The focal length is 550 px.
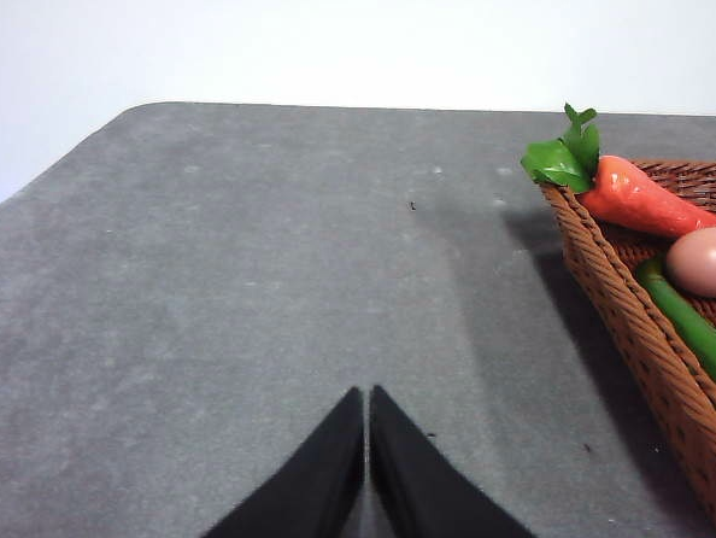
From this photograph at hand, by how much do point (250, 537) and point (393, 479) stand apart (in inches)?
0.98

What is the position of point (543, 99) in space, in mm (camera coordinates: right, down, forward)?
(244, -224, 722)

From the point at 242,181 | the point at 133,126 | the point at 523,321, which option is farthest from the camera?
the point at 133,126

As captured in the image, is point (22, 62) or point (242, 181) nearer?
point (242, 181)

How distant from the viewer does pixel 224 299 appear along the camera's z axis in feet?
1.181

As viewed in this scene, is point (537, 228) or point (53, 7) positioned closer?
point (537, 228)

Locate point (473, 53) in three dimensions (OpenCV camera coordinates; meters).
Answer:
(0.145, -0.272, 0.692)

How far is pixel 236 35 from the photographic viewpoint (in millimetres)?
681

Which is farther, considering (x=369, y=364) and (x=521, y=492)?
(x=369, y=364)

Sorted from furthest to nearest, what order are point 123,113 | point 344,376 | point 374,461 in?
point 123,113 > point 344,376 > point 374,461

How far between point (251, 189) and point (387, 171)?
13.6cm

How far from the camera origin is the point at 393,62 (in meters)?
0.699

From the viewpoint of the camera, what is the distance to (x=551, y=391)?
11.55 inches

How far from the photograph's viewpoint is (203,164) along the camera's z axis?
1.817 ft

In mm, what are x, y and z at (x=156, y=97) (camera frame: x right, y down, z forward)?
(-262, -224, 721)

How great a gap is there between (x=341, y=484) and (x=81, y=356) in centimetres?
27.4

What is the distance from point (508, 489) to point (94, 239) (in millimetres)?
345

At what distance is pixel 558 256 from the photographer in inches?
16.21

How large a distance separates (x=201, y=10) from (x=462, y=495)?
0.709m

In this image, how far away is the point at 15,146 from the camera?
74.8cm

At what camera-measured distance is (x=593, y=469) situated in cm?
25.2

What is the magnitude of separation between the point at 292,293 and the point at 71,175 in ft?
0.974

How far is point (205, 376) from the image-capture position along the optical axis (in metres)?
0.300
